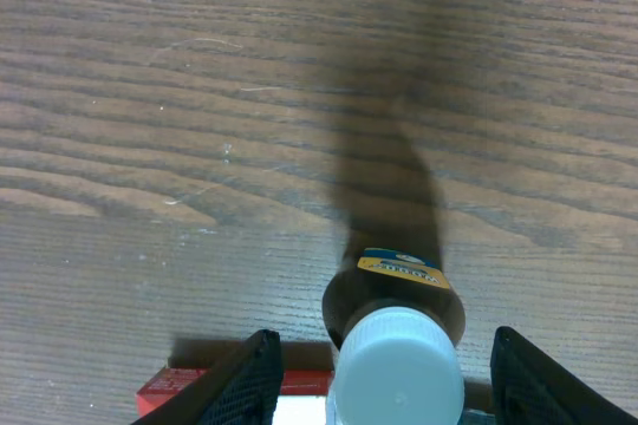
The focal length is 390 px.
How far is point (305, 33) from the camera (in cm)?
18.8
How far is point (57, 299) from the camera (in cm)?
19.8
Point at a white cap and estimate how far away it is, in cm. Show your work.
Pixel: (398, 378)
Edge pixels: (337, 365), (459, 365)
Size in the image = 459 - 337 = 122 px
Real size ~ 2.7 cm
Depth = focal length * real size / size in the image = 390 * 2.7 / 122 = 8.6 cm
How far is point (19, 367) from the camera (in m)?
0.20
